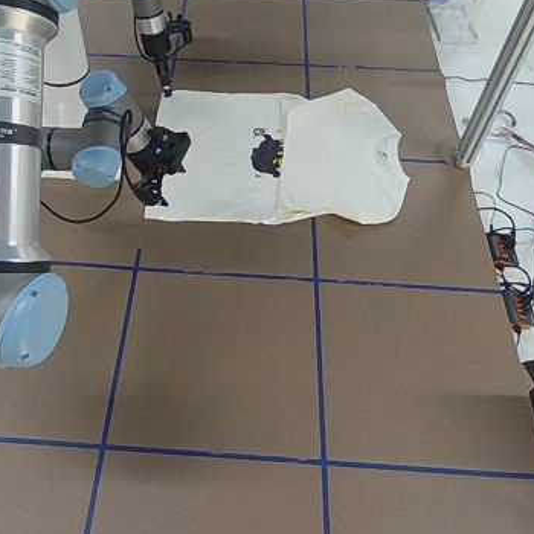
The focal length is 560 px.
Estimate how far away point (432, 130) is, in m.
1.527
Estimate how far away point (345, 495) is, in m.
0.976
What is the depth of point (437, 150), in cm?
147.9
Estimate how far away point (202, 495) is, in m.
0.975
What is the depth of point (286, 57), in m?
1.720
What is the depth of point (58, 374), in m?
1.099
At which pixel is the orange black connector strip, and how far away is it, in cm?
(517, 295), 128.7 cm
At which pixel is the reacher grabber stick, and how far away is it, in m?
(504, 130), 1.664 m
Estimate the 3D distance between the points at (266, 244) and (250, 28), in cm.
90.4
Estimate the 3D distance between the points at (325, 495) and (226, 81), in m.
1.183
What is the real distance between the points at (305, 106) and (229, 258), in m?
0.558
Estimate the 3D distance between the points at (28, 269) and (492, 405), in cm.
88.6
